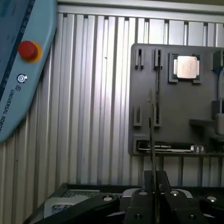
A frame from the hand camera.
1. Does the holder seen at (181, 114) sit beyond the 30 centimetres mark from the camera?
Yes
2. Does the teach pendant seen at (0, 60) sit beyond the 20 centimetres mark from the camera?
Yes
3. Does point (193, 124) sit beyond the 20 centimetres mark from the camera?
Yes
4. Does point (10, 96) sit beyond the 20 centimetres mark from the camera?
Yes
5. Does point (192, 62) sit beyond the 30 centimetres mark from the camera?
Yes
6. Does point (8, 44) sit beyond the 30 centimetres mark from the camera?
Yes
